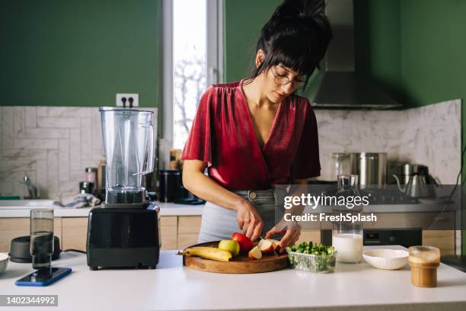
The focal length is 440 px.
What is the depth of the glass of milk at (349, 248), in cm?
142.5
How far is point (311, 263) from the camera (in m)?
1.311
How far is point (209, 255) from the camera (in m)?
1.347
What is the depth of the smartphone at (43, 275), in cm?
121.3
